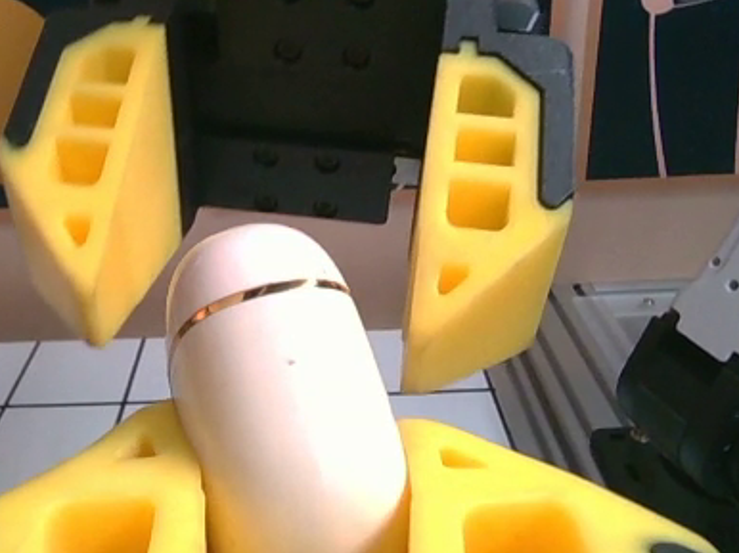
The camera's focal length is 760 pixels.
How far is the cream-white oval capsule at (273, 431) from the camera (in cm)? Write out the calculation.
True size ≈ 2.0 cm
Endpoints: (195, 449), (389, 405)
Size in the image = √((389 − 195)² + (449 − 405)²) = 199 px
Distance = focal length × true size ÷ size in the image = 760 × 2.0 ÷ 199 = 7.6 cm
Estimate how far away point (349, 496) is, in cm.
6.9
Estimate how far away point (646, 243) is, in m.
0.736
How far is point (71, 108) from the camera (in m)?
0.146
